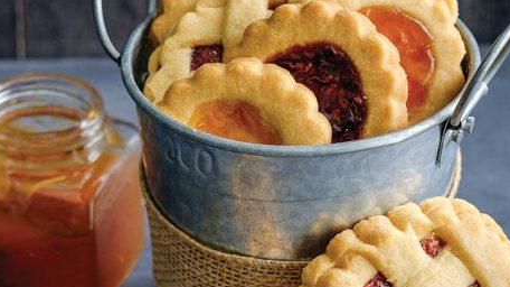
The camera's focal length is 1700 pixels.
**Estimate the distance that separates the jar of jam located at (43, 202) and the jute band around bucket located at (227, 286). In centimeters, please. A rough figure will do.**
9 cm

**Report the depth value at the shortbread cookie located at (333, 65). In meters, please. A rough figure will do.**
0.55 m

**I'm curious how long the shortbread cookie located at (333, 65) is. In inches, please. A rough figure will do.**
2 in

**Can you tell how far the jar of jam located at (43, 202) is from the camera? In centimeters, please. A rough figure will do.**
62 cm

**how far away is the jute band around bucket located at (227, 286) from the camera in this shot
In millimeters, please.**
573 mm

